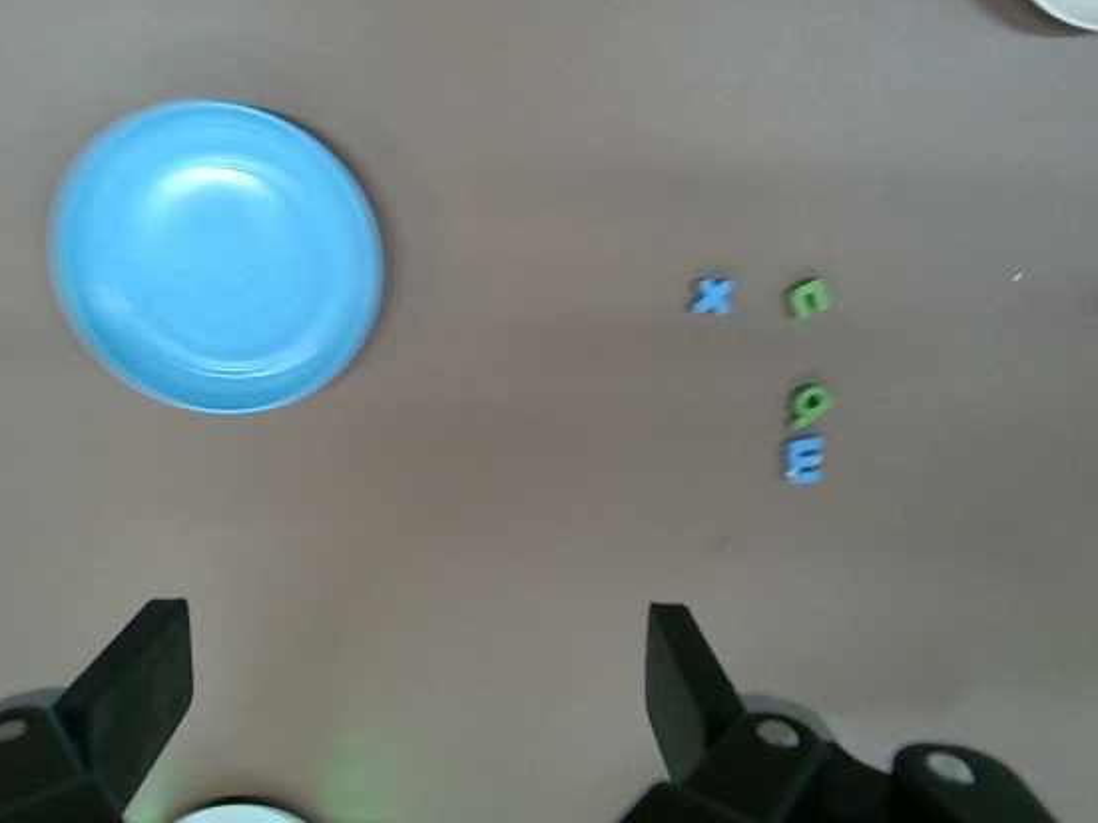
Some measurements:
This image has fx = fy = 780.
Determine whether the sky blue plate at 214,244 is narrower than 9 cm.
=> no
